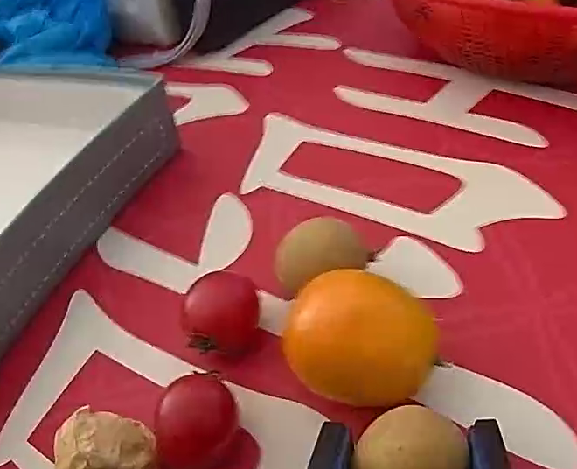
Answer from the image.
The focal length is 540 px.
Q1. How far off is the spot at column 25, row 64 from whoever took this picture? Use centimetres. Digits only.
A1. 28.8

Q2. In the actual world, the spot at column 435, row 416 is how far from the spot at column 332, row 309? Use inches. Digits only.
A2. 1.3

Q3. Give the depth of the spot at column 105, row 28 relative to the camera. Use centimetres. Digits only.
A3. 30.8

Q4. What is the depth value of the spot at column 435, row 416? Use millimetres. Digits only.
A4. 107

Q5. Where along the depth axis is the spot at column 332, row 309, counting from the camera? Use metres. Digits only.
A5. 0.121

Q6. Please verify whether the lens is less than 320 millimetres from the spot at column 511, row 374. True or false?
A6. true

